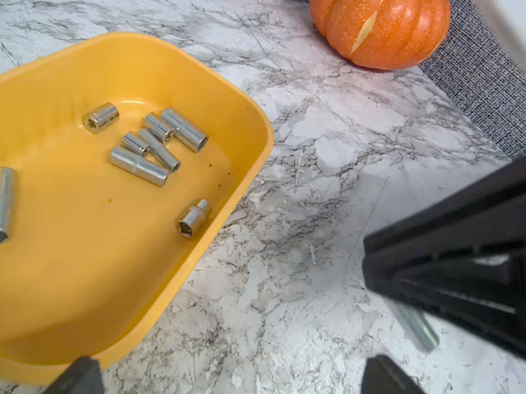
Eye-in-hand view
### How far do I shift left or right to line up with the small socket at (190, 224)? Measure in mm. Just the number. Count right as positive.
-26

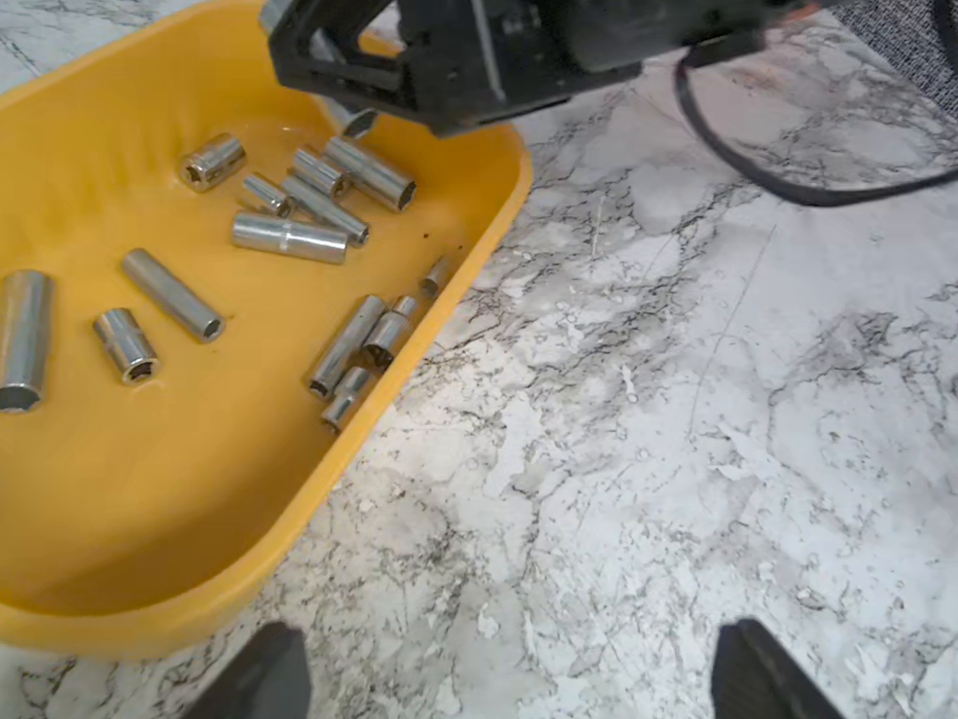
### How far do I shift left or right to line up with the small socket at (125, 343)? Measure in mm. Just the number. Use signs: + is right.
-129

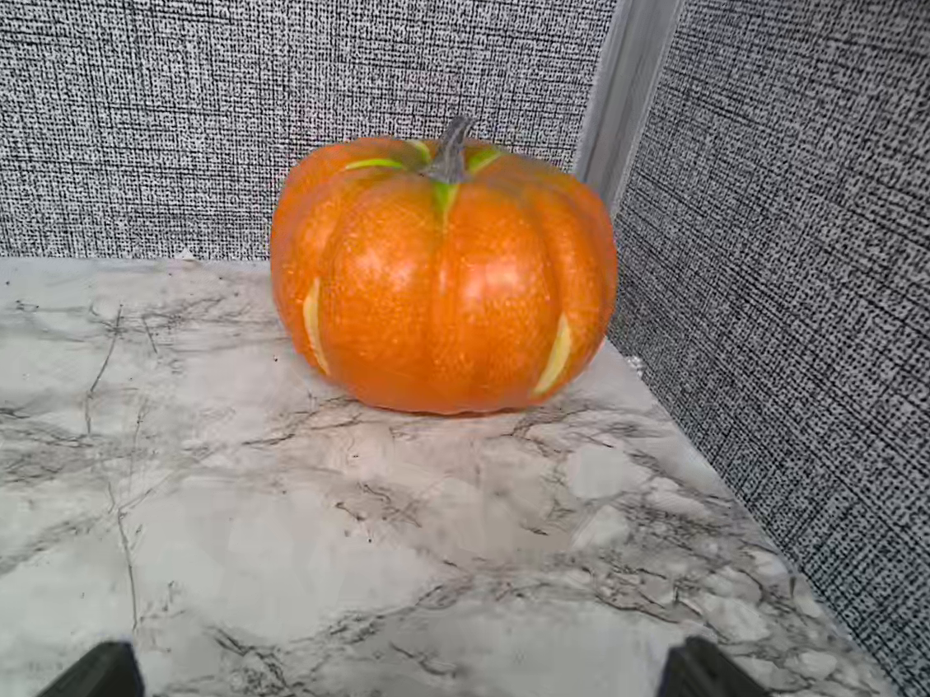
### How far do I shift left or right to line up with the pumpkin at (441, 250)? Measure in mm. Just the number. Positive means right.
+17

